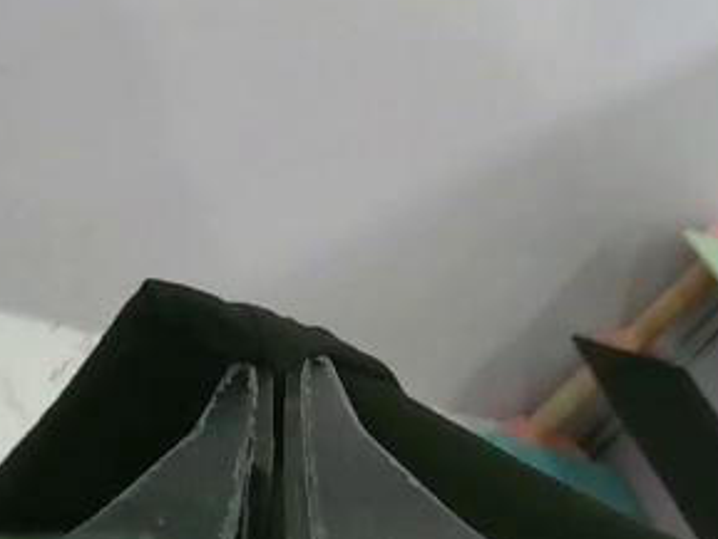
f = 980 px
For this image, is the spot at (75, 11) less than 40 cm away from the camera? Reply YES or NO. NO
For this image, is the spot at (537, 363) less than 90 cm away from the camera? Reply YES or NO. NO
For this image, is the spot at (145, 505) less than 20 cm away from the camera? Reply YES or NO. YES
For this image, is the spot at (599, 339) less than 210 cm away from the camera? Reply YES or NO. YES
